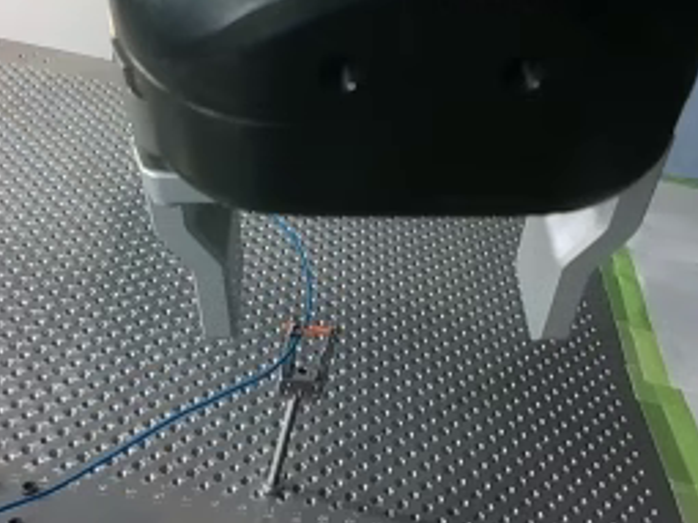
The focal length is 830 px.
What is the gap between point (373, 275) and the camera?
33.37 inches

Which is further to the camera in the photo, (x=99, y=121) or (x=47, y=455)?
(x=99, y=121)

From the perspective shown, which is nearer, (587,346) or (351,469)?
(351,469)

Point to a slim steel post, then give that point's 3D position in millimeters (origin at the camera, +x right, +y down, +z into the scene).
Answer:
[280,442], at (-49, 128, 585)

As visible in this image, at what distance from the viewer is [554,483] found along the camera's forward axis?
26.77 inches

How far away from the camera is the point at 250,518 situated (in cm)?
59.0

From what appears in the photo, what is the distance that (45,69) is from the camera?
1037 mm

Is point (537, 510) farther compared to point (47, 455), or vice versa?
point (537, 510)

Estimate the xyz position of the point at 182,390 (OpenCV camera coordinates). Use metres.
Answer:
(-0.136, 0.105, 0.671)

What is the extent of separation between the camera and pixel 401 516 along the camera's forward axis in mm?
620

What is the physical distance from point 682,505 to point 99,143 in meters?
0.69

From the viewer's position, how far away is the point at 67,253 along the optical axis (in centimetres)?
77.1

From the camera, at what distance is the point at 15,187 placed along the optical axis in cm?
83.5

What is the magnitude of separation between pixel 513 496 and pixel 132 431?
11.90 inches

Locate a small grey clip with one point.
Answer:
(307, 368)

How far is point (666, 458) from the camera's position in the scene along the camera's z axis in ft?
2.40

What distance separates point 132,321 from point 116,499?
0.18 meters

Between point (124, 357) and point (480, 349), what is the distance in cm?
33.0

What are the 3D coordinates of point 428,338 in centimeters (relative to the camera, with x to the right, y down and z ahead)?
(7.5, 7.3, 78.9)
